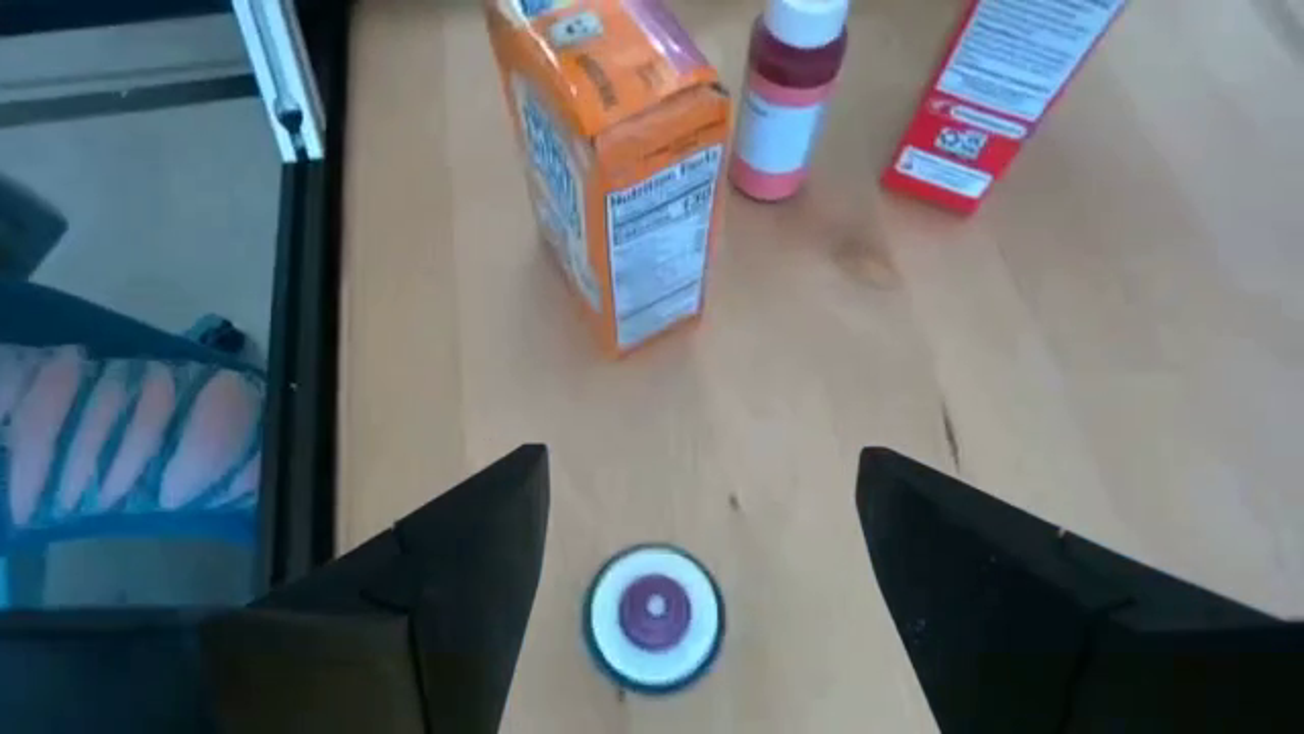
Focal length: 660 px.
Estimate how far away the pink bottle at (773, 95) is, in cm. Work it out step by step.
Actual span ≈ 3.3 cm
Edges: (741, 90), (828, 104)
Apparent span = √((828 − 741)² + (104 − 90)²) = 88 px
Depth = focal length × actual span ÷ apparent span = 660 × 3.3 ÷ 88 = 24.8 cm
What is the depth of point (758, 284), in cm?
28.2
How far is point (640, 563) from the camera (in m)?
0.143
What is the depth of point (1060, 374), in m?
0.263
